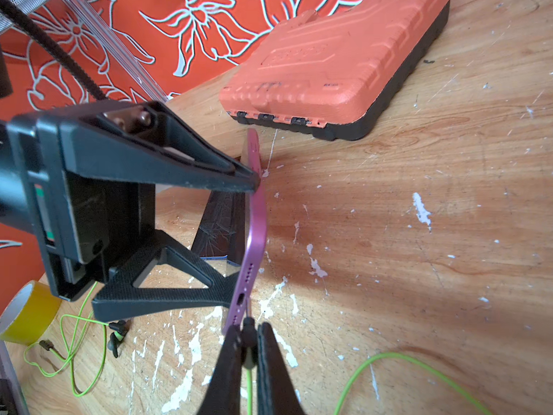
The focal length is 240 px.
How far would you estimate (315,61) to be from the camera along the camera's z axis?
0.285 metres

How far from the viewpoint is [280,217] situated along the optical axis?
261 mm

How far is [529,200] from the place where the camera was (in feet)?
0.555

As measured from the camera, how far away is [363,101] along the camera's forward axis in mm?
234

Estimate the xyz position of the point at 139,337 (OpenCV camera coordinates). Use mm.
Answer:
(-157, 139, 265)

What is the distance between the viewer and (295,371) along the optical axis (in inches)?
6.95

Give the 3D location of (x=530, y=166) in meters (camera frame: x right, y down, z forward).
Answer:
(0.167, -0.025, 0.179)

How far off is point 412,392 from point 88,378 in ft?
1.093

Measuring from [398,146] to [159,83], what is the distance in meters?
0.791

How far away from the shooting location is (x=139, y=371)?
24.0 centimetres

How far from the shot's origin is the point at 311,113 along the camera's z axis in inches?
10.43

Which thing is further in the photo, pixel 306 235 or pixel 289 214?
pixel 289 214

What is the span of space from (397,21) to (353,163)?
0.450ft

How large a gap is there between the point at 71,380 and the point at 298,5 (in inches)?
27.36

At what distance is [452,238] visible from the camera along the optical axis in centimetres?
17.7

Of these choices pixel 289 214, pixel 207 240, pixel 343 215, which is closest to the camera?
pixel 343 215

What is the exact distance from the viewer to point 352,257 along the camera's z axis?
201 mm

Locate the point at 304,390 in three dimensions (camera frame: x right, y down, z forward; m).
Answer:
(0.017, 0.114, 0.168)

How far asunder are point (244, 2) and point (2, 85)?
528 millimetres

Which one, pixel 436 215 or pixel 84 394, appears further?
pixel 84 394

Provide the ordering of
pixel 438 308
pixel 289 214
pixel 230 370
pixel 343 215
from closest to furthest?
pixel 230 370, pixel 438 308, pixel 343 215, pixel 289 214

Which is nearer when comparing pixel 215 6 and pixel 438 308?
pixel 438 308

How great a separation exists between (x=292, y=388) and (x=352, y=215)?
170 mm
